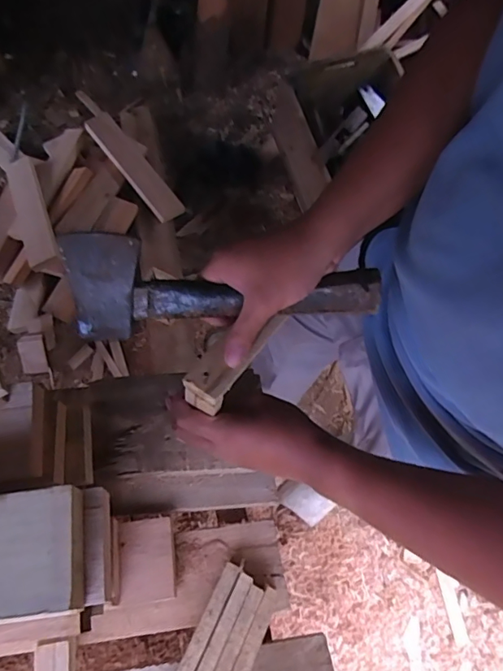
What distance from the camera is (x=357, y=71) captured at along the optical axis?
134.4 cm

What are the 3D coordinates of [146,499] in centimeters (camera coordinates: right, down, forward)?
(-12.1, 18.6, 55.2)

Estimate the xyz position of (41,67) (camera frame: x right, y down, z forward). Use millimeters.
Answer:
(-766, -975, 1728)

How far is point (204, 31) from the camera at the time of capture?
153.5 cm

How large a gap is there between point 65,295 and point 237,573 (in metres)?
1.014

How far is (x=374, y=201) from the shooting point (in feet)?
1.337

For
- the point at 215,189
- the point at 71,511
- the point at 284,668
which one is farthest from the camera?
the point at 215,189

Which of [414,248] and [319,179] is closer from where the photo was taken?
[414,248]

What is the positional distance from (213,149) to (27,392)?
133.0 cm

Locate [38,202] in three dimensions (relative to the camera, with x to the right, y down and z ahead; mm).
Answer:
(-636, -395, 1414)

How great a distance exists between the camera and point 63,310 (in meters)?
1.320

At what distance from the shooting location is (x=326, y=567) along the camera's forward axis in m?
1.230

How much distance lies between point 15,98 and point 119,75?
15.15 inches

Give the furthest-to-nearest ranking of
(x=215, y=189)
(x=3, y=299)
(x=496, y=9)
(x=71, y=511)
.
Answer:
(x=215, y=189), (x=3, y=299), (x=496, y=9), (x=71, y=511)

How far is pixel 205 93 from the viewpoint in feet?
5.553

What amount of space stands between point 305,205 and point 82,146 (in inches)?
28.33

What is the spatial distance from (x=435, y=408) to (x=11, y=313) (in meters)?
1.199

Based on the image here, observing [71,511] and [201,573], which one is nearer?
[71,511]

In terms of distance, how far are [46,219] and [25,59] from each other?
0.720 m

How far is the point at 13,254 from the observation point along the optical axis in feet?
4.583

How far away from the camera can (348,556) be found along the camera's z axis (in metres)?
1.285

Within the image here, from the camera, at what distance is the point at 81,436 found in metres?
0.501

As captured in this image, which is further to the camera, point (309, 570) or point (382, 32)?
point (382, 32)
